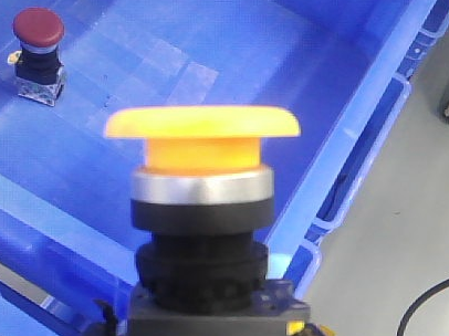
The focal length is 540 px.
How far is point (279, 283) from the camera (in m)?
0.120
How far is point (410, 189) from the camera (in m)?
1.486
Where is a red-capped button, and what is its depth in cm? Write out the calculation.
Position in the image: (38, 27)
Edge pixels: (13, 27), (63, 27)
Size in the image = 63 - 13 = 50 px
Physical size: about 3.7 cm
Distance from the camera = focal length * physical size / size in the image = 540 * 3.7 / 50 = 40.0 cm
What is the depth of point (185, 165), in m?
0.098
